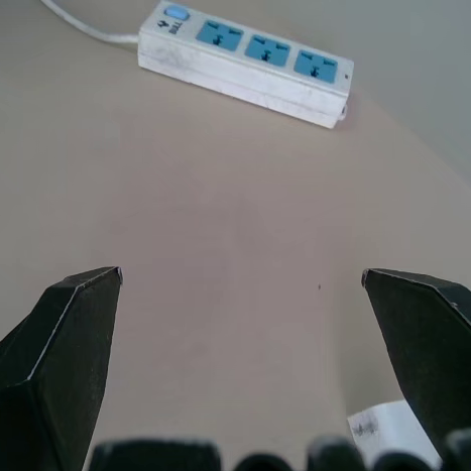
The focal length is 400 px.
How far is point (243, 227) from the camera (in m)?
0.280
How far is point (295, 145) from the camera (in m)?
0.334
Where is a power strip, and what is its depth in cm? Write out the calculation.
Position in the image: (264, 70)
Endpoints: (140, 29), (347, 96)
Size in the image = sqrt((347 - 140)^2 + (96 - 29)^2) = 218 px
Physical size: about 17.9 cm
Distance = focal length * physical size / size in the image = 400 * 17.9 / 218 = 32.8 cm
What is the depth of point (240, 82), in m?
0.340
